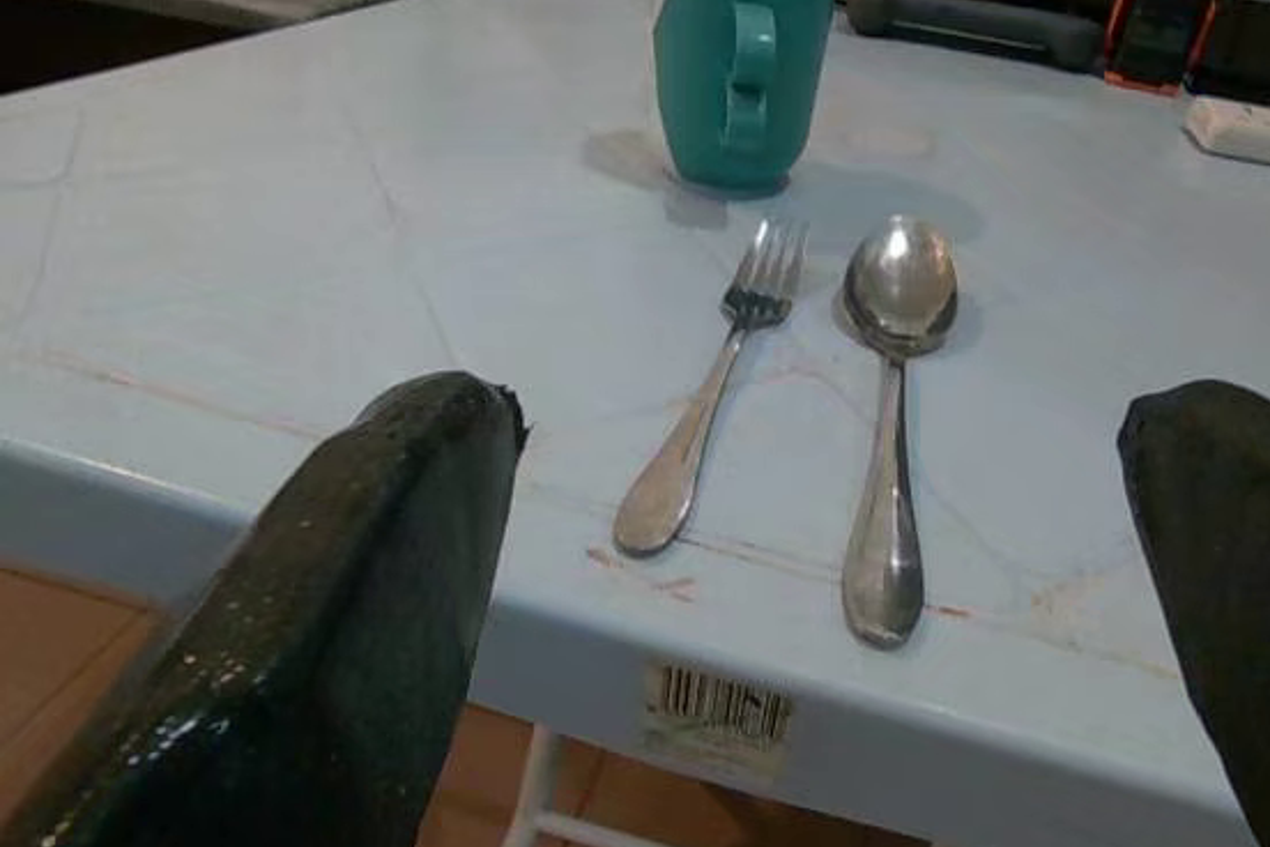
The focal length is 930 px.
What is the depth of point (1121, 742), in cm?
18.9
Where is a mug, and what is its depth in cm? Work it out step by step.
Pixel: (744, 17)
Endpoints: (654, 50), (817, 84)
Apparent size = √((817 - 654)² + (84 - 50)²) = 167 px
Physical size ≈ 7.0 cm
Distance from the camera = focal length · physical size / apparent size = 930 · 7.0 / 167 = 39.0 cm
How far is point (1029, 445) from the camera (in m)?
0.279
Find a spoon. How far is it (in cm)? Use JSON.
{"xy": [903, 270], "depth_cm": 32.3}
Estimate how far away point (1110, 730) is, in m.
0.192
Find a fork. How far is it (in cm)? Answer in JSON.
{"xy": [652, 516], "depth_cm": 23.0}
